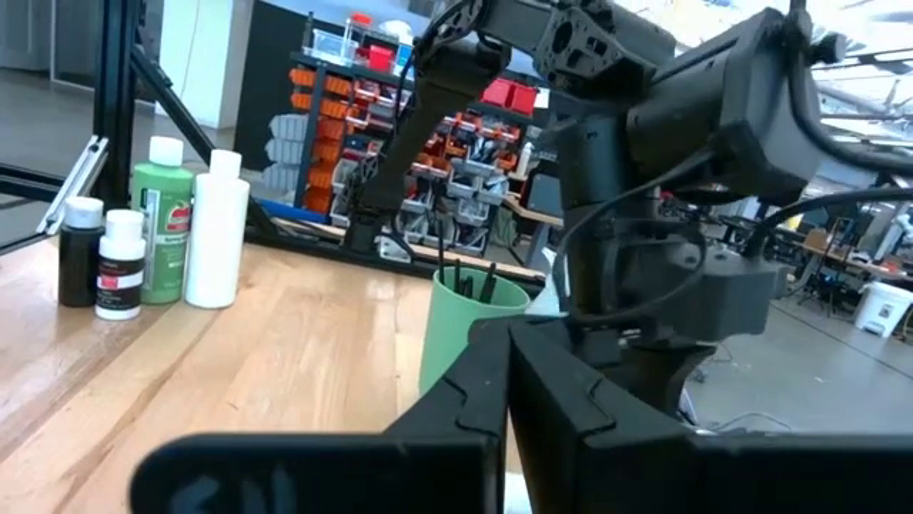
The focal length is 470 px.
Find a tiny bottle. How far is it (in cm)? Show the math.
Pixel: (80, 230)
Edge pixels: (74, 305), (85, 197)
Span in the image = √((85 - 74)² + (305 - 197)²) = 109 px
True span ≈ 10.1 cm
Distance from the camera = focal length · true span / span in the image = 470 · 10.1 / 109 = 43.6 cm
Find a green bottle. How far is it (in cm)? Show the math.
Pixel: (163, 180)
Edge pixels: (154, 303), (165, 137)
Span in the image = √((165 - 154)² + (303 - 137)²) = 166 px
True span ≈ 16.5 cm
Distance from the camera = focal length · true span / span in the image = 470 · 16.5 / 166 = 46.7 cm
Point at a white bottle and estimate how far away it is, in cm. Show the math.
Pixel: (220, 190)
Edge pixels: (210, 308), (225, 150)
Span in the image = √((225 - 210)² + (308 - 150)²) = 159 px
True span ≈ 16.5 cm
Distance from the camera = focal length · true span / span in the image = 470 · 16.5 / 159 = 48.8 cm
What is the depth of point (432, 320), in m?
0.40
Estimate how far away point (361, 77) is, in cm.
226.7
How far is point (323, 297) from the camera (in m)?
0.59
